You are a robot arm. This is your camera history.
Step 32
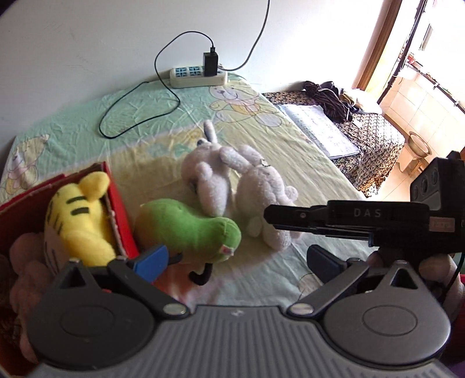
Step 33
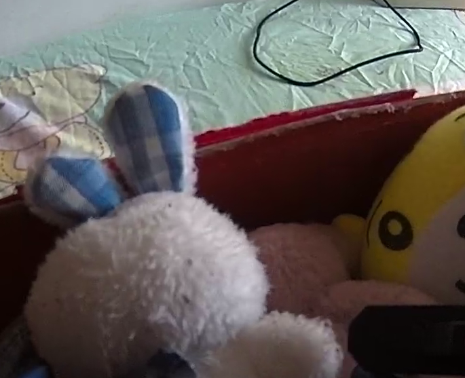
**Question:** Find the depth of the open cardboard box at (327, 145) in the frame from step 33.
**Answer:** 22.3 cm.

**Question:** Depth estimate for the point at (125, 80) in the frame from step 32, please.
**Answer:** 51.4 cm.

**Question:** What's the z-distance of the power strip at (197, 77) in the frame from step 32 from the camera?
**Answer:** 54.7 cm.

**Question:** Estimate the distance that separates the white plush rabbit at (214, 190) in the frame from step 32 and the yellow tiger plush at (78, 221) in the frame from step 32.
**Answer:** 16.6 cm.

